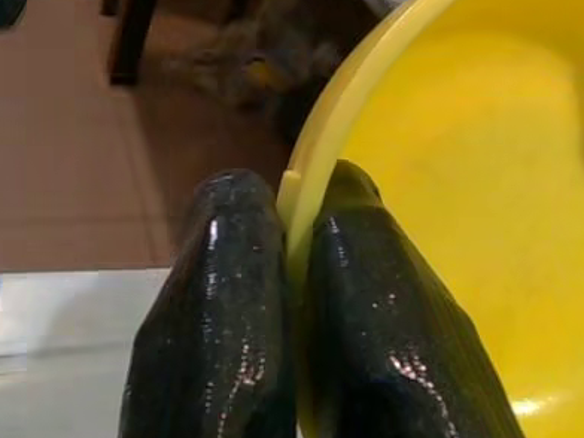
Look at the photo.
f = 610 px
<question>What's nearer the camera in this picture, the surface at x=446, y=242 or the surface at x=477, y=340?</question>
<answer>surface at x=477, y=340</answer>
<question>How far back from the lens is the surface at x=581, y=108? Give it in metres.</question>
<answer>0.136</answer>
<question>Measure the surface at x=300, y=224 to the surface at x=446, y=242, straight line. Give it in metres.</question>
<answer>0.062</answer>
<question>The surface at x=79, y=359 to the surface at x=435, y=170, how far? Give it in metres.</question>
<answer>0.109</answer>
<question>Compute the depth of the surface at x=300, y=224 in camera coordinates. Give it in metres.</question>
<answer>0.079</answer>
